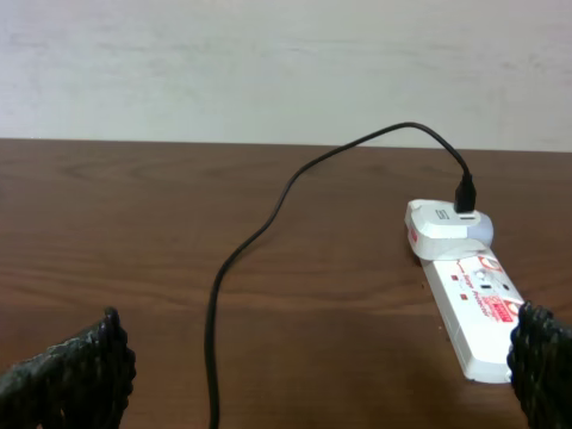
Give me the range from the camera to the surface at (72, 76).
Looks like 58.4 centimeters.
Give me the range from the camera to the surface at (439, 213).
Looks like 33.6 centimeters.
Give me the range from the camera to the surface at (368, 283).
Looks like 34.9 centimeters.
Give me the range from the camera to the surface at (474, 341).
Looks like 26.0 centimeters.
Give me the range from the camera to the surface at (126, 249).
Looks like 40.2 centimeters.
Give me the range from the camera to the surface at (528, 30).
Looks like 50.4 centimeters.
